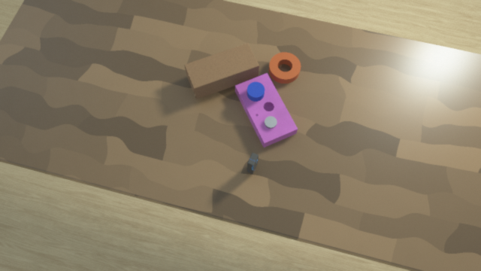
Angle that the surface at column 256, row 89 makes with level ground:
0°
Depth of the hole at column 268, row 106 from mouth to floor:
14mm
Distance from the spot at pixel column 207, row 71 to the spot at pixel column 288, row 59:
182mm
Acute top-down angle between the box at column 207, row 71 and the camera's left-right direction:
22°
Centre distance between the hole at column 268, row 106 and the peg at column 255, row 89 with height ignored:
40mm
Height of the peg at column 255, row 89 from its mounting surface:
19mm
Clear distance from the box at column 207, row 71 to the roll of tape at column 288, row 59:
27mm
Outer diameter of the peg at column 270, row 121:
25mm
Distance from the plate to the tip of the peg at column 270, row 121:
7mm
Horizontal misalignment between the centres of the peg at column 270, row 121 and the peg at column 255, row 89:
73mm
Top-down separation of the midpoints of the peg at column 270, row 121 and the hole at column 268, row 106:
37mm
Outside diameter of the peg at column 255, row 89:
36mm
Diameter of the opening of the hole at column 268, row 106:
22mm
